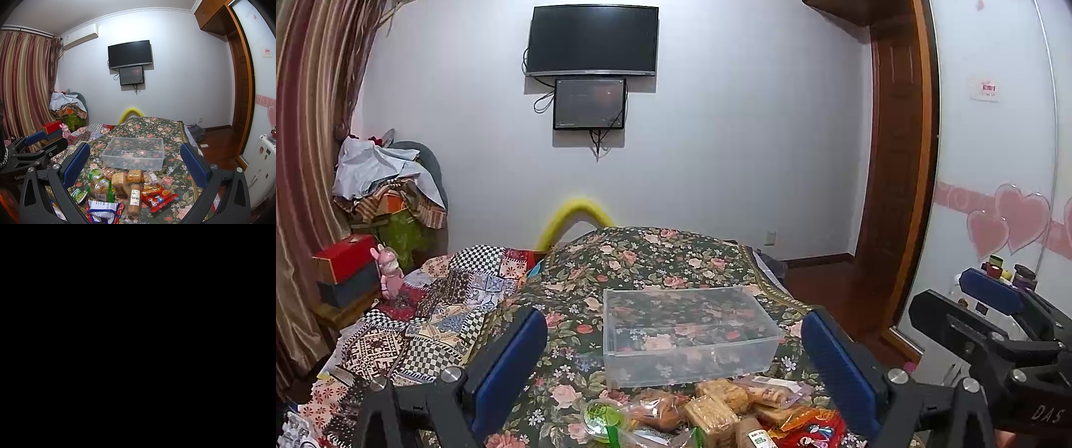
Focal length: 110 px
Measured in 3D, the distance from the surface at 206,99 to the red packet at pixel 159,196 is 190.9 cm.
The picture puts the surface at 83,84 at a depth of 182.7 cm.
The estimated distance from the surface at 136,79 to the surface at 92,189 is 158.9 cm.
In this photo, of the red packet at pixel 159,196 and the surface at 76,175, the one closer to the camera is the surface at 76,175.
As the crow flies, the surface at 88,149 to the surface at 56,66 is 258.3 cm.
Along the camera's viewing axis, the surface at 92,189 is 25.6 cm out.
